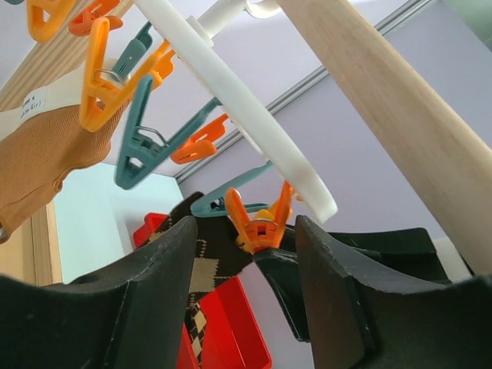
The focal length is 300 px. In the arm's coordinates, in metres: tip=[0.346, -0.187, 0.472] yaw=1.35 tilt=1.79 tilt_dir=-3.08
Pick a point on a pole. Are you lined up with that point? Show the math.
Pole: at (383, 100)
Spot straight below the gripper: (246, 219)
Error right in the image: about -0.012 m (measured parallel to the ground, though from here the point appears right of the landing spot)
Error up in the image: about -0.003 m
Image right, in the arm's axes = (cos(yaw), sin(yaw)) = (cos(1.35), sin(1.35)) = (0.219, 0.976)
Image up, in the arm's axes = (-sin(yaw), cos(yaw)) = (-0.976, 0.219)
Move = error right * image right + error up * image up = -0.012 * (0.219, 0.976) + (-0.003) * (-0.976, 0.219) = (0.000, -0.012) m
Goal = tip + move = (0.346, -0.187) + (0.000, -0.012) = (0.346, -0.199) m
Distance to move = sqrt(0.000^2 + (-0.012)^2) = 0.012 m
Lined up (within 0.02 m)? 0.012 < 0.02, so yes
